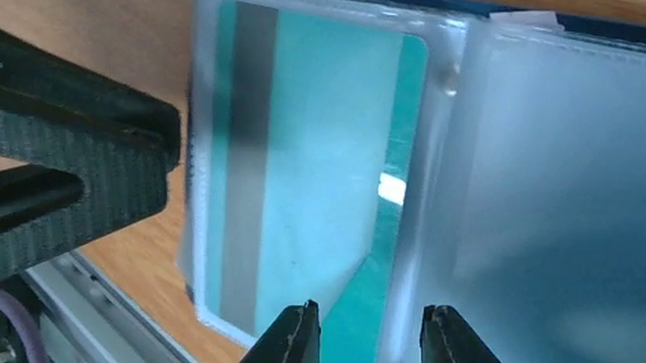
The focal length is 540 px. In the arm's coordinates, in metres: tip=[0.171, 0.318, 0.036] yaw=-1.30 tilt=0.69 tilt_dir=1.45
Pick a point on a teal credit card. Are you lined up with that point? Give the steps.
Teal credit card: pixel (317, 92)
Where the gripper would land if lowered straight down: (423, 295)
Error right in the picture ≈ -0.026 m
Error up in the picture ≈ 0.040 m
Picture right, in the arm's axes = (cos(yaw), sin(yaw)) = (cos(-1.30), sin(-1.30)) = (0.267, -0.964)
Picture up, in the arm's axes = (-sin(yaw), cos(yaw)) = (0.964, 0.267)
Move = error right × picture right + error up × picture up = -0.026 × (0.267, -0.964) + 0.040 × (0.964, 0.267) = (0.032, 0.036) m
New position = tip + move = (0.171, 0.318) + (0.032, 0.036) = (0.203, 0.354) m
Length of the move = √(0.032² + 0.036²) = 0.048 m
Lined up (within 0.02 m)? 0.048 ≥ 0.02, so no
